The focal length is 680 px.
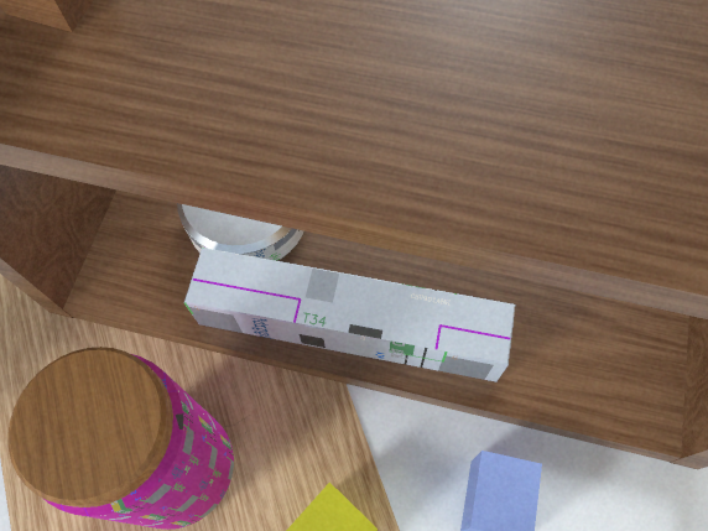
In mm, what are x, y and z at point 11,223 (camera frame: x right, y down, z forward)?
(-192, -24, 384)

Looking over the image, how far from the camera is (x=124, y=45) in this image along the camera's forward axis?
10.36 inches

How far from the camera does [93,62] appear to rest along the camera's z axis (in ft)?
0.85

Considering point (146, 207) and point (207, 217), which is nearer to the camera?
point (207, 217)

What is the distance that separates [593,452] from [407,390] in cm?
12.5

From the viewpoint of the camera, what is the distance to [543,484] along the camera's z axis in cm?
42.5

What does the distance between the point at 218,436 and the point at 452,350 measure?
144mm

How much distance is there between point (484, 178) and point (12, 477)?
365mm

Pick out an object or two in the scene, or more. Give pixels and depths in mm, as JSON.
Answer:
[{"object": "jar", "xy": [118, 442], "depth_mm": 290}, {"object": "cube", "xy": [331, 527], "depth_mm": 382}, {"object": "box", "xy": [352, 313], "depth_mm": 409}, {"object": "block", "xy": [501, 498], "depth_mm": 379}]

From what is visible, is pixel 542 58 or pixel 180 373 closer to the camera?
pixel 542 58

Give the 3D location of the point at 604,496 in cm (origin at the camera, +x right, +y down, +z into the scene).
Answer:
(15.5, 14.4, 42.1)

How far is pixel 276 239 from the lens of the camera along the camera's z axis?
44.1 cm

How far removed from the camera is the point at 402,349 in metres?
0.41

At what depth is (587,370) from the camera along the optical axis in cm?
43.4

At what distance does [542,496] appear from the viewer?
42.2cm

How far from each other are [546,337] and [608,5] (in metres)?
0.23

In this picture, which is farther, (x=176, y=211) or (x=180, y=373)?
(x=176, y=211)

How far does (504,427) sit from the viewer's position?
1.442 feet
